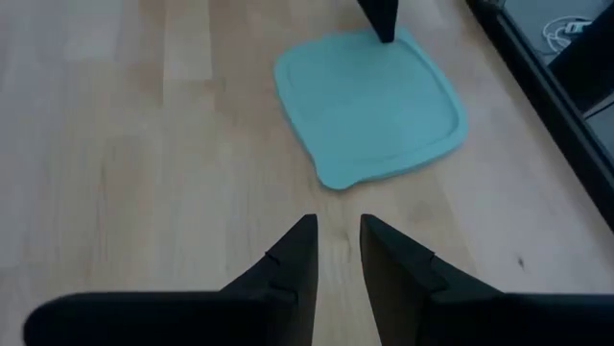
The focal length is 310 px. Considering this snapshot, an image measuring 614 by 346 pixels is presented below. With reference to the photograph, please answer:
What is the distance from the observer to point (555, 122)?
281mm

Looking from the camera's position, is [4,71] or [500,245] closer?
[500,245]

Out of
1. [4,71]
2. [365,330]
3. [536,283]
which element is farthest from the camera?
[4,71]

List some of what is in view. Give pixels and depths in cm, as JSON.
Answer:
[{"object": "blue lid", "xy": [369, 106], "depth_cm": 27.3}]

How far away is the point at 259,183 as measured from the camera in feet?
0.78

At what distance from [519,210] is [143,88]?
329 mm

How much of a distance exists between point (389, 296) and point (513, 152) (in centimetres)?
25.6

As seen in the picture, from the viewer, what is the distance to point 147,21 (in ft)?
1.01

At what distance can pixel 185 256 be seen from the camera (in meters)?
0.21

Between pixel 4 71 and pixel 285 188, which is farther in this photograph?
pixel 4 71

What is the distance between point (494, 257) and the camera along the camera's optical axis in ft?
0.74

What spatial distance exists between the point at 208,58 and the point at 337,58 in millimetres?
122

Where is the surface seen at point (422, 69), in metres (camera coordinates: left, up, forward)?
(-0.108, 0.100, 0.299)

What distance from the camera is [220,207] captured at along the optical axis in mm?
227

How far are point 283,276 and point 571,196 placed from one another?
29.4cm

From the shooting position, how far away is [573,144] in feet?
0.88

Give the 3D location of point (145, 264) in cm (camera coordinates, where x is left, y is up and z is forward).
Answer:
(10.9, -6.0, 20.4)

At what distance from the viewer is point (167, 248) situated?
21.0 cm
